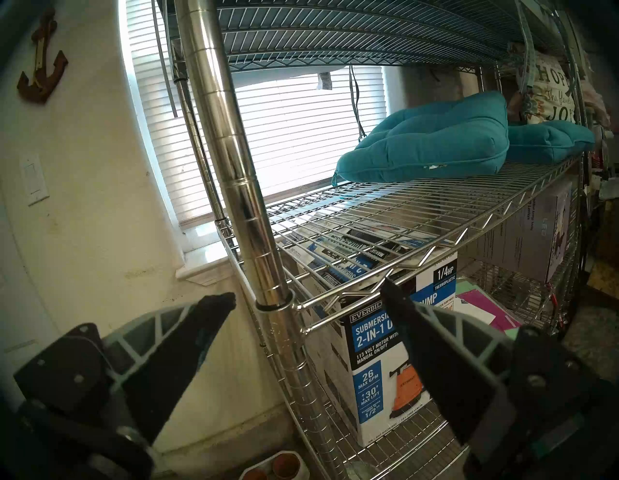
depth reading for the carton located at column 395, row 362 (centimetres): 31.8
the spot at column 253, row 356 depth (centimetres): 73.6
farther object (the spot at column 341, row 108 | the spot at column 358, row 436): spot at column 341, row 108
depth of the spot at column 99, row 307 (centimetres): 52.4
